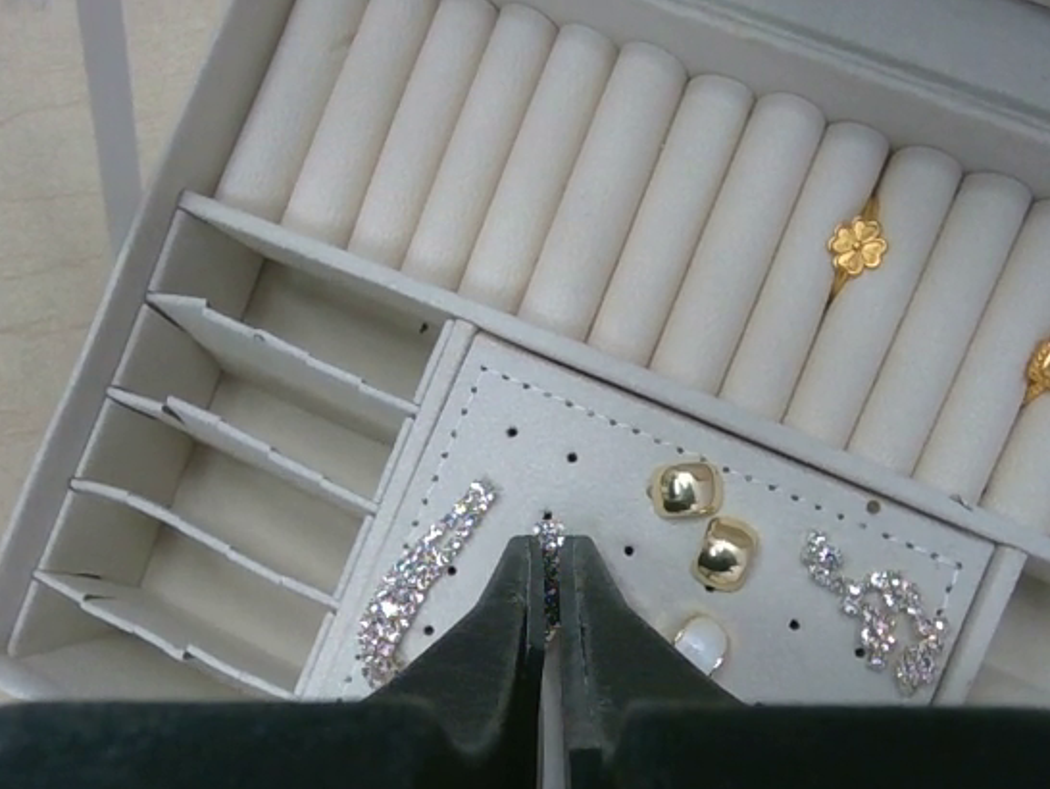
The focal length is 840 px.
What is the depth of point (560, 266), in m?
0.162
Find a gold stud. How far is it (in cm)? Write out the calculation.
Position in the image: (729, 543)
Opposite edges: (714, 588), (738, 519)
Apparent size = √((738 - 714)² + (588 - 519)²) = 73 px
Actual size ≈ 1.3 cm
Depth = focal length × actual size / apparent size = 840 × 1.3 / 73 = 15.0 cm
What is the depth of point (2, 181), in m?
0.256
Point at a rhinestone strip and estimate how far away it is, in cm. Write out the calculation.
Position in the image: (424, 562)
Opposite edges: (364, 670), (467, 488)
Apparent size = √((467 - 364)² + (670 - 488)²) = 209 px
Actual size ≈ 3.9 cm
Depth = focal length × actual size / apparent size = 840 × 3.9 / 209 = 15.7 cm
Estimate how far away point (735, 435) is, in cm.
15.3
